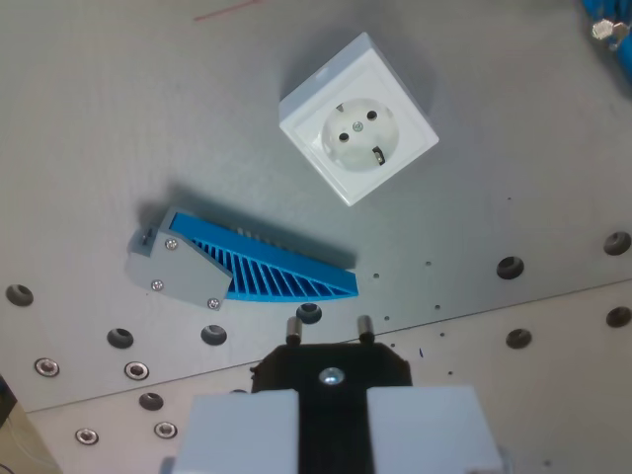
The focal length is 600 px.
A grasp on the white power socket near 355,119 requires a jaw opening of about sixty millimetres.
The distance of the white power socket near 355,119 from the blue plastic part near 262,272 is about one hundred nine millimetres.
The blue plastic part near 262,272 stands thirty-five millimetres high.
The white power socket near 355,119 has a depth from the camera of three hundred twenty-two millimetres.
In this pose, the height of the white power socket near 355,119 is fifty-one millimetres.
